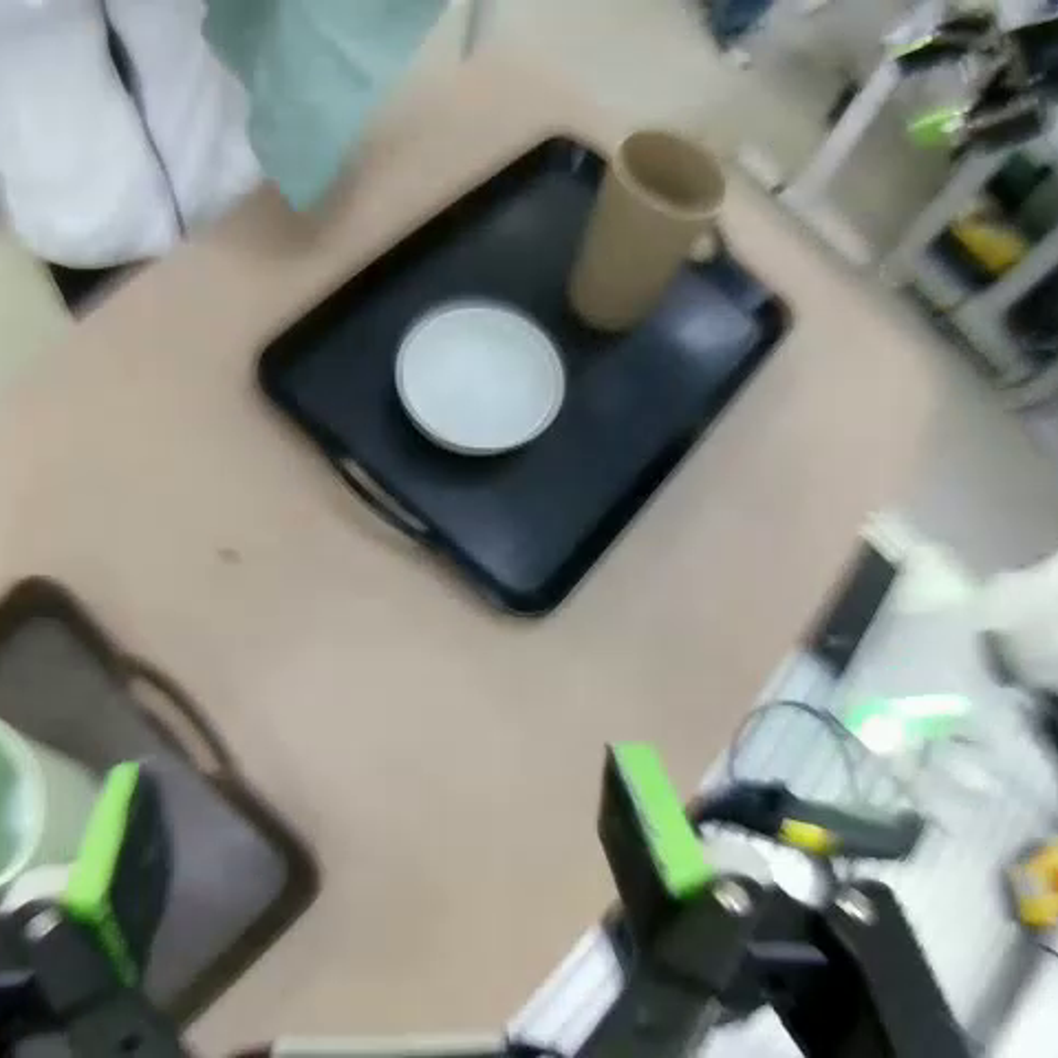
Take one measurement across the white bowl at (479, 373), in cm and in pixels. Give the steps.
Real size ≈ 12.0 cm
Edge pixels: (395, 378), (563, 378)
Apparent size = 563 - 395 = 168 px
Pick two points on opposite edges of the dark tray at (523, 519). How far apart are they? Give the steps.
Real size ≈ 28.2 cm
Edge pixels: (393, 249), (664, 477)
Apparent size = √((664 - 393)² + (477 - 249)²) = 354 px
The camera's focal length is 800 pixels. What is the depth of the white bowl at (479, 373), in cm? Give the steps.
Distance = focal length × real size / apparent size = 800 × 12.0 / 168 = 57.1 cm
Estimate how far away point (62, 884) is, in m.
0.098
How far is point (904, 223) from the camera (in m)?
2.030
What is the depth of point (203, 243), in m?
0.620
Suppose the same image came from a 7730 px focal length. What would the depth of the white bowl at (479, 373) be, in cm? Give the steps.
Distance = focal length × real size / apparent size = 7730 × 12.0 / 168 = 552.1 cm
